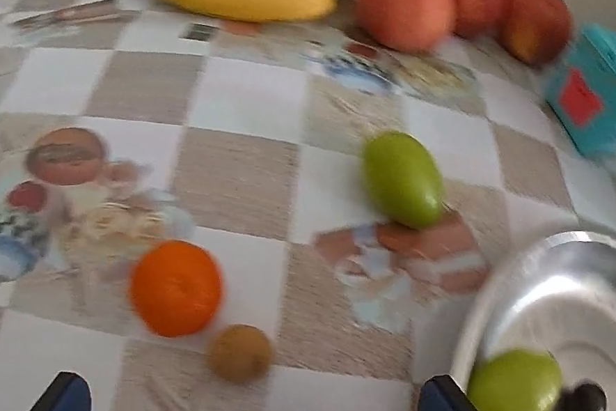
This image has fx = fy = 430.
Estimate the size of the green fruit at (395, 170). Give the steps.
Real span ≈ 5.4 cm
Edge pixels: (377, 133), (425, 228)
Apparent span = √((425 - 377)² + (228 - 133)²) = 106 px
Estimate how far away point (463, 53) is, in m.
0.300
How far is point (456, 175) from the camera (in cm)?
23.9
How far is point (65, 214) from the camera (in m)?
0.212
